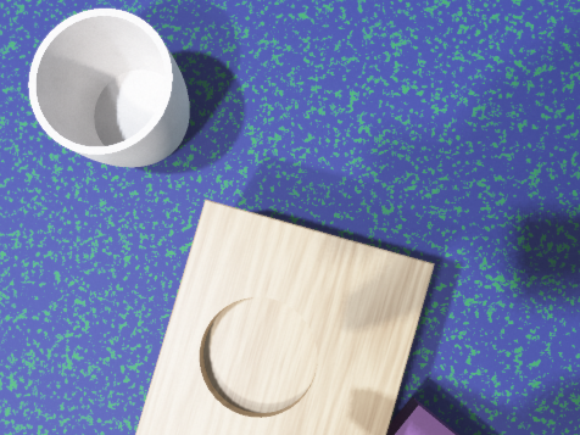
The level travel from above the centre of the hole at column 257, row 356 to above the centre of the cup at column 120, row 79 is 108 mm.
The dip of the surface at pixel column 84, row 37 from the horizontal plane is 89°.
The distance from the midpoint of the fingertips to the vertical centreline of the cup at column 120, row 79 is 126 mm.
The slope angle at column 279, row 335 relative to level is 0°.
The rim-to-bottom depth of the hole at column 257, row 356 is 6 mm.
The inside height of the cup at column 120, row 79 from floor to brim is 40 mm.
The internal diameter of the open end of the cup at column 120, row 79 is 46 mm.
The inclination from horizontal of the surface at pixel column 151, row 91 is 0°.
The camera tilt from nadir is 8°.
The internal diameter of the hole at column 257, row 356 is 39 mm.
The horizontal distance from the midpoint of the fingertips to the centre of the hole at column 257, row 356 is 18 mm.
